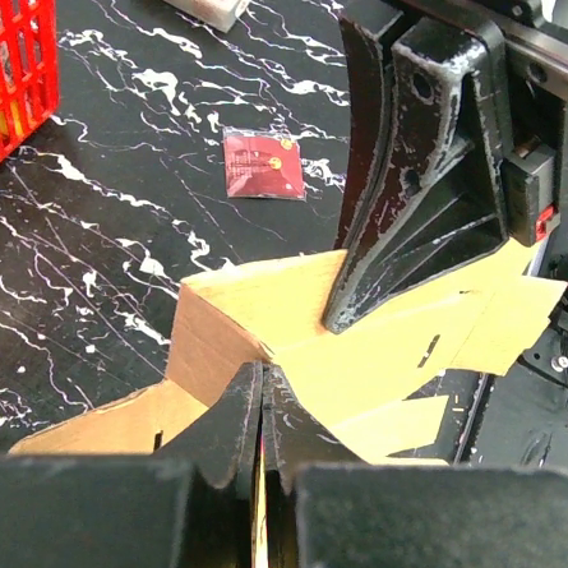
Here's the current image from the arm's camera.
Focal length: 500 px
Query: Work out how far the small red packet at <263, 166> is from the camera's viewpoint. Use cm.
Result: About 44.3 centimetres
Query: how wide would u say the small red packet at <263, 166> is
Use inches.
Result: About 2.7 inches
